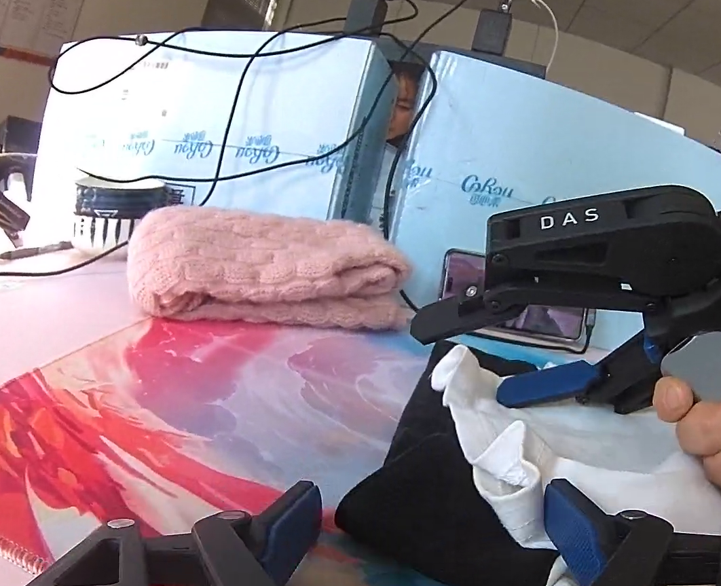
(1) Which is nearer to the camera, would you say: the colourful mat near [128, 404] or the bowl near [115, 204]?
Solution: The colourful mat.
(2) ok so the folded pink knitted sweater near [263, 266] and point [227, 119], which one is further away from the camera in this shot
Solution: Point [227, 119].
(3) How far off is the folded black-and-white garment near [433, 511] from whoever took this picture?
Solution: Approx. 156 millimeters.
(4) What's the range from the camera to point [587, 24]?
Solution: Approx. 3509 millimeters.
